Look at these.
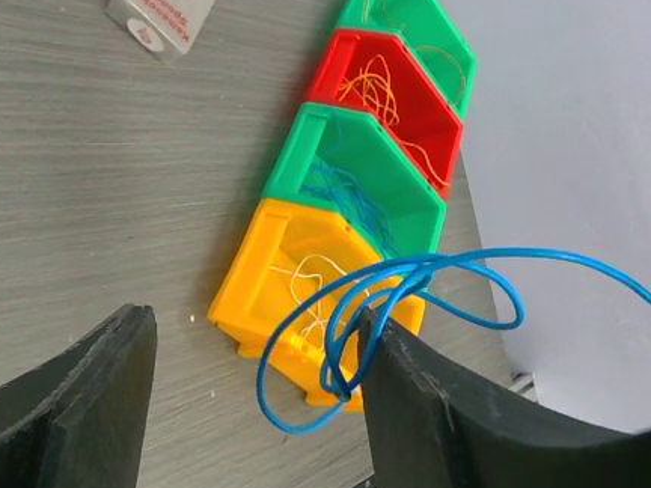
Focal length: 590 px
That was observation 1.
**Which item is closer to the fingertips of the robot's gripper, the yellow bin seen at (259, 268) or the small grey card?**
the yellow bin

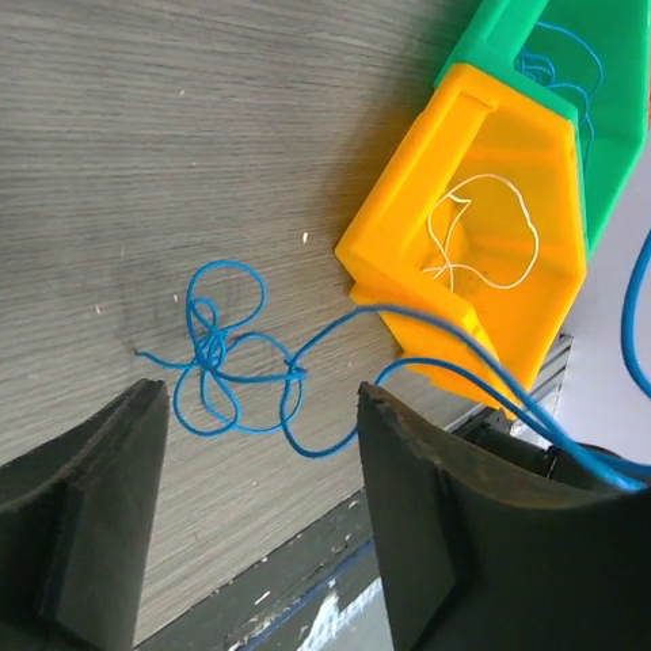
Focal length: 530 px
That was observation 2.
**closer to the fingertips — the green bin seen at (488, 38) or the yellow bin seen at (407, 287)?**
the yellow bin

